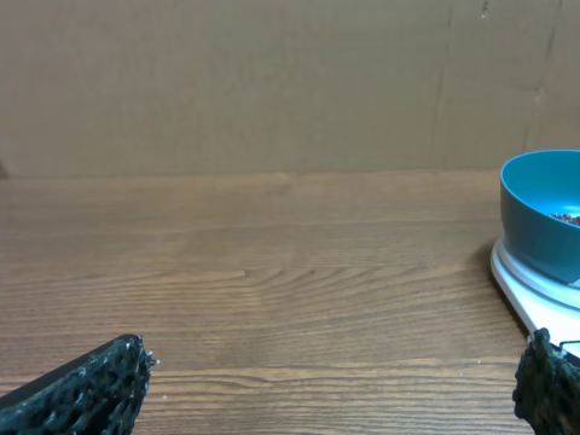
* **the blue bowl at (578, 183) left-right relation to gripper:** right
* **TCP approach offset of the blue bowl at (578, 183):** 0.306 m
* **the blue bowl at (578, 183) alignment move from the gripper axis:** 0.244 m to the right, 0.071 m down
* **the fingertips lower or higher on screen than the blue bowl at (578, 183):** lower
